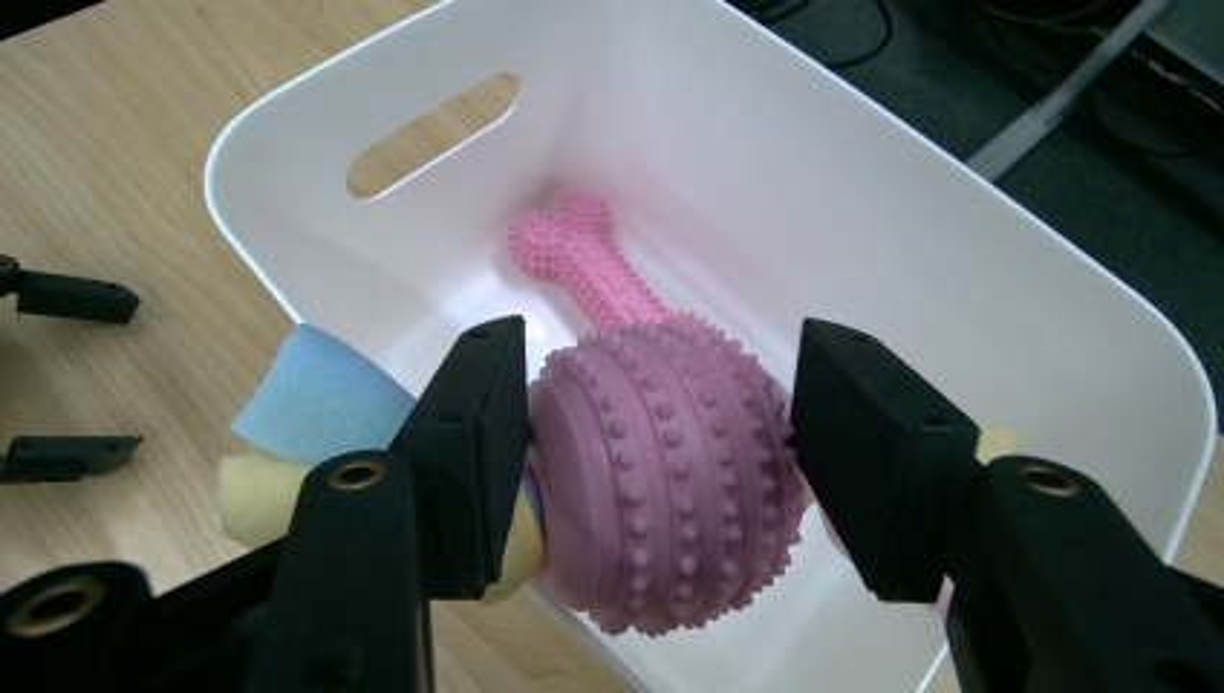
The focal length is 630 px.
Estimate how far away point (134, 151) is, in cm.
34.3
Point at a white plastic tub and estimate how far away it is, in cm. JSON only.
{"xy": [1011, 272], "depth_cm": 20.7}
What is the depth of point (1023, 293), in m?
0.208
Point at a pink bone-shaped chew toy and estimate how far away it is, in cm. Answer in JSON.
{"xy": [584, 261], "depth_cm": 30.4}
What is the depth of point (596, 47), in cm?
26.2
